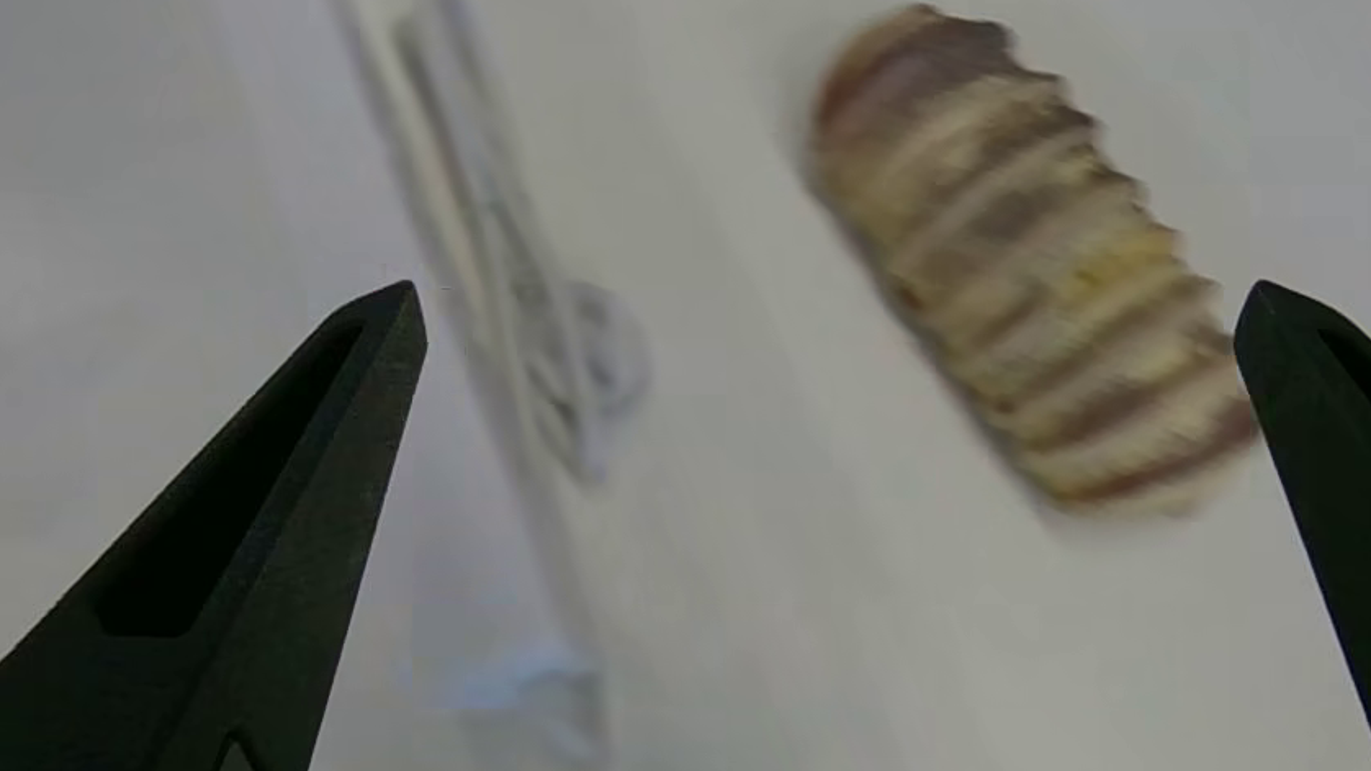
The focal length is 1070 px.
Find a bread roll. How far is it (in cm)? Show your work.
Pixel: (1024, 341)
Edges: (857, 32), (1200, 497)
Size in the image = sqrt((1200 - 857)^2 + (497 - 32)^2) = 578 px
Real size ≈ 15.7 cm
Depth = focal length * real size / size in the image = 1070 * 15.7 / 578 = 29.1 cm
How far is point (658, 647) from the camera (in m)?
0.28
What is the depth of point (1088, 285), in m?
0.28
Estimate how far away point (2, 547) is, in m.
0.27
